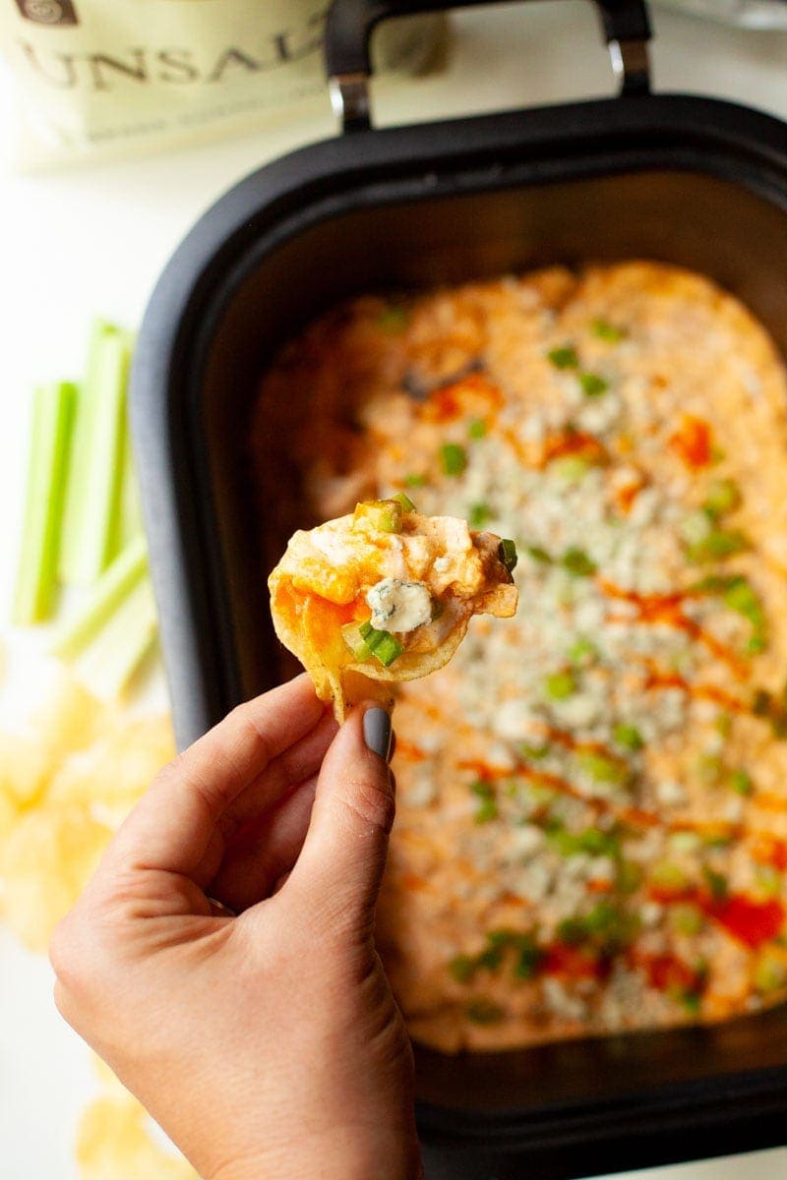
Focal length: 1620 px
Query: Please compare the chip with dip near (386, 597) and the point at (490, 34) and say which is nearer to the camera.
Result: The chip with dip near (386, 597).
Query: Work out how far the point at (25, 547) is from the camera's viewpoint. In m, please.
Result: 0.55 m.
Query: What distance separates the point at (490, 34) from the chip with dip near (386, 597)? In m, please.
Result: 0.27 m.
